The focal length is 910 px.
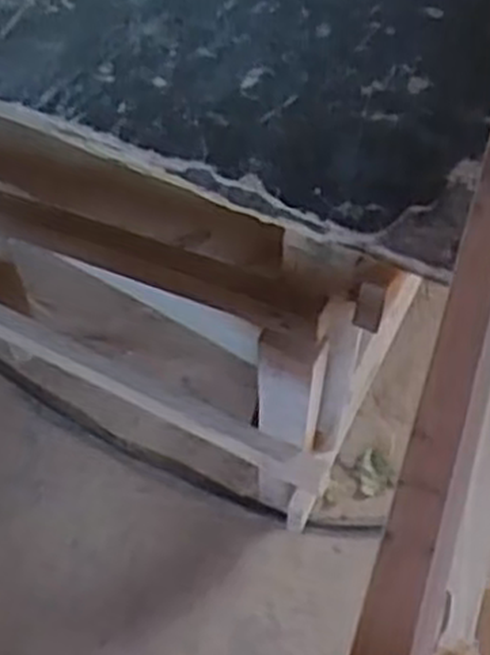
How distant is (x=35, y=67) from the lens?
74.5 cm

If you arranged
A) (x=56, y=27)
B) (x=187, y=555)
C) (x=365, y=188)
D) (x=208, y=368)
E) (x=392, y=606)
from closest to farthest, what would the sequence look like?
(x=392, y=606) → (x=365, y=188) → (x=56, y=27) → (x=187, y=555) → (x=208, y=368)

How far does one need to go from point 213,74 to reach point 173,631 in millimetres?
729

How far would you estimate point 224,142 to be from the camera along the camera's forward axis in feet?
2.31

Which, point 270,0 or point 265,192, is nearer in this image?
point 265,192

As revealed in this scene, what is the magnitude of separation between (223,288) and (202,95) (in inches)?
7.01

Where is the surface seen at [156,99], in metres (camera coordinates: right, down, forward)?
(-0.071, -0.184, 0.732)

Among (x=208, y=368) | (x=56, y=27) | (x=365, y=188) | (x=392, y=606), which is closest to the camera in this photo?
(x=392, y=606)

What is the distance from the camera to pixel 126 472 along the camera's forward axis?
4.279 ft

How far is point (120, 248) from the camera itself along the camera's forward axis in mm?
849

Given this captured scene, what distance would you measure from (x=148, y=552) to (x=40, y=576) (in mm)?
163

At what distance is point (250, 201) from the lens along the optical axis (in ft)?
2.27

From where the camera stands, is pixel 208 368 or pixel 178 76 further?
pixel 208 368

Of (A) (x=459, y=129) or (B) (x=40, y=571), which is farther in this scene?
(B) (x=40, y=571)

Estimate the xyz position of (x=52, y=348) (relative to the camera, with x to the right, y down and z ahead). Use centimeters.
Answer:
(-23.9, 2.5, 114.7)

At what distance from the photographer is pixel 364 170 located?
69.0cm

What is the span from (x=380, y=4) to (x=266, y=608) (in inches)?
30.54

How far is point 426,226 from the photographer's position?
2.205ft

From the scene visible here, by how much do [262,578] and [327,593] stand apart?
8.8 centimetres

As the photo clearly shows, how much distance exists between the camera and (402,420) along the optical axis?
1297 millimetres

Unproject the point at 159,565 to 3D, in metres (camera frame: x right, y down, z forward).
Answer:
(-0.109, 0.306, 1.198)

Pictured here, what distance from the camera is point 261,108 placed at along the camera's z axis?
2.374ft

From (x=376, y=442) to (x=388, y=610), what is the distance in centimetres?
81.4
